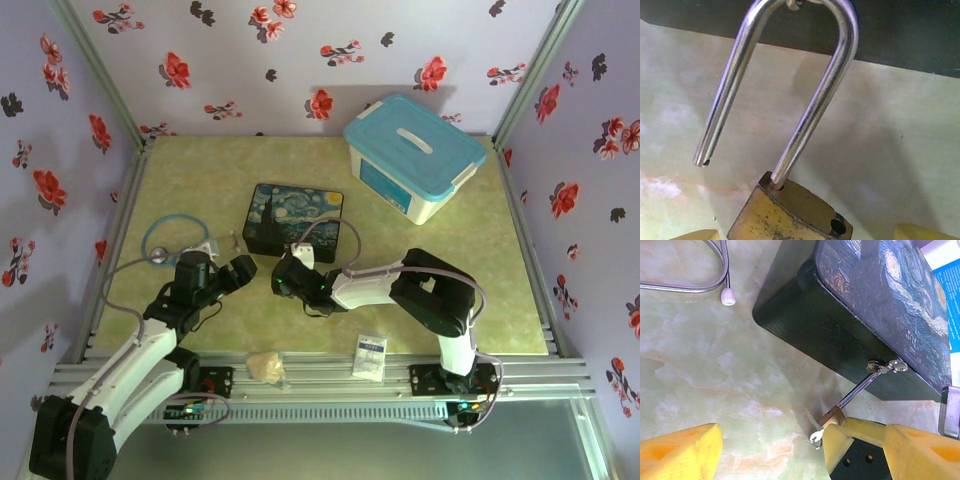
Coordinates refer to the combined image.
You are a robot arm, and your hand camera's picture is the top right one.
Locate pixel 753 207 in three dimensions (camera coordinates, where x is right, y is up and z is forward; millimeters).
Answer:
(-13, -24, 89)

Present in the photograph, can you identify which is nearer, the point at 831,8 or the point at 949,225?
the point at 831,8

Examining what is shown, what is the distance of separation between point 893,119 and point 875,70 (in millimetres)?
18

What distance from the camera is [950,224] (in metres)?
0.09

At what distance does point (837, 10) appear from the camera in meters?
0.06

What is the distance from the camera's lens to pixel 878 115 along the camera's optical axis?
0.11 m

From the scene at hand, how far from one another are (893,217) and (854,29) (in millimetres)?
62

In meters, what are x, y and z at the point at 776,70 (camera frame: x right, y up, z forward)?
(-0.009, 0.019, 0.124)

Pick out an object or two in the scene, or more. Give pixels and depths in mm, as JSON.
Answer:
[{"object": "brass padlock", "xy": [789, 236], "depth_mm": 84}]

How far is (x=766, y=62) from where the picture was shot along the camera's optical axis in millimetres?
127

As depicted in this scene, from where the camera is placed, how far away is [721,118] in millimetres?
82

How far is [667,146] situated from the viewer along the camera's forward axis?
0.450 feet

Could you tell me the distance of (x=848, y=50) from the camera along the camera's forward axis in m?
0.07

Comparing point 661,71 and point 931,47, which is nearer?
point 931,47

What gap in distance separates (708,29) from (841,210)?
9.0 cm

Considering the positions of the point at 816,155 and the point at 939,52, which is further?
the point at 816,155

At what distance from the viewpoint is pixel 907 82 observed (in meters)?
0.10

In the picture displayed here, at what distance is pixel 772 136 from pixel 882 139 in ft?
0.13
